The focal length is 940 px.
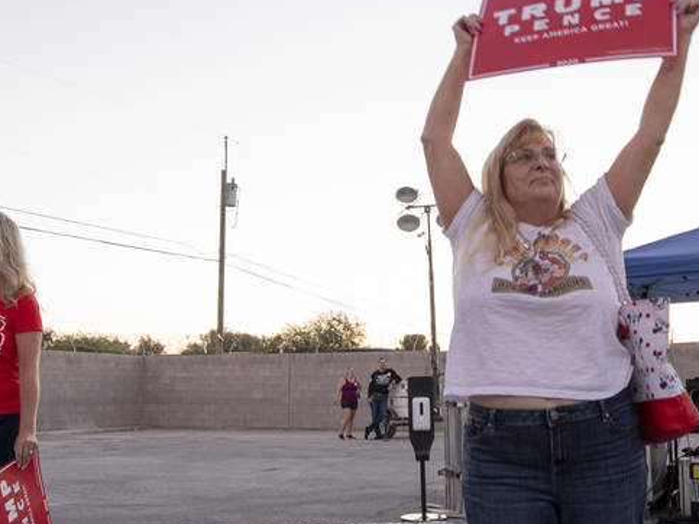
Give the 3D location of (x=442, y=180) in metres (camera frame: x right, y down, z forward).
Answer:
(0.24, -0.21, 2.44)

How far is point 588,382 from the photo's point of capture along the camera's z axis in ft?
7.09

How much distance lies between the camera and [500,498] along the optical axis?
7.05 feet

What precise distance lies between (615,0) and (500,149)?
0.61 metres

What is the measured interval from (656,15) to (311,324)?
70.0 m

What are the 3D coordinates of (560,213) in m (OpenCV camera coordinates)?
(0.55, -0.12, 2.42)

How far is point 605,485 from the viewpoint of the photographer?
2.13m

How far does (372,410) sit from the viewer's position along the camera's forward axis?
72.9ft

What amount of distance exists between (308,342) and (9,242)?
65854mm

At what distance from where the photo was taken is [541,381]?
2157mm

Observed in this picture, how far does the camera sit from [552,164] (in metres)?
2.39

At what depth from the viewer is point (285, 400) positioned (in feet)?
92.8

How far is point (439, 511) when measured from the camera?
26.5 feet

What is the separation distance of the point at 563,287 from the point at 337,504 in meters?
7.27

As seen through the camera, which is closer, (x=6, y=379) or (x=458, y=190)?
(x=458, y=190)

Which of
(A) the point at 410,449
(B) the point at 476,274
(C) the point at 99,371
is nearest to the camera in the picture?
(B) the point at 476,274

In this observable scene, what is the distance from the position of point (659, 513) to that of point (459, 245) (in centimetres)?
659

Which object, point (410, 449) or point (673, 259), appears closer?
point (673, 259)

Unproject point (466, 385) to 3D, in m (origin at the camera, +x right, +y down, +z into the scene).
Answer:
(0.29, 0.30, 2.24)

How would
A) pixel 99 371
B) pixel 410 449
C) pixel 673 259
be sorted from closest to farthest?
pixel 673 259 → pixel 410 449 → pixel 99 371

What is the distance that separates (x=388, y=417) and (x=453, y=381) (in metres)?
20.9

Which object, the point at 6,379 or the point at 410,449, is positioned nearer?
the point at 6,379

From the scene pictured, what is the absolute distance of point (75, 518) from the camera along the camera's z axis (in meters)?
8.20
